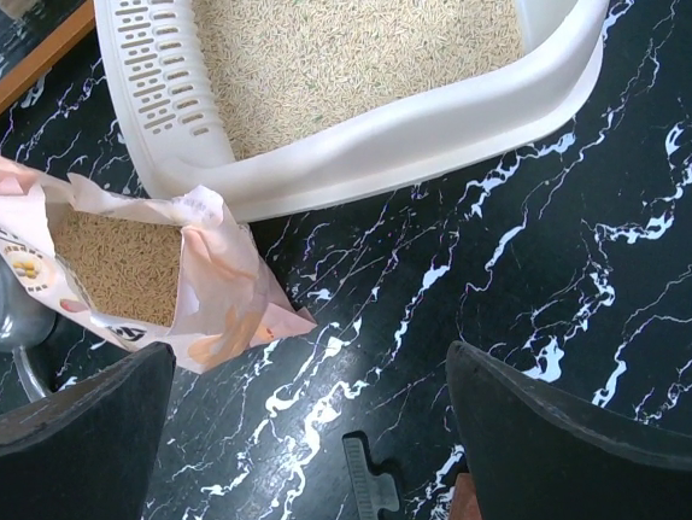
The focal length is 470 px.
Question: Where would the scoop at (5, 319) land, top or bottom, once the image is given a quarter-turn clockwise?
a. bottom b. top
Answer: b

Question: Gripper yanks the scoop at (5, 319) sideways, camera view: which way does it go, right or left?
a. left b. right
Answer: b

Question: Should someone behind the camera, looking the same way, grab the bag at (233, 307) with their right or left hand to avoid reaching across their body?
a. left b. right
Answer: a

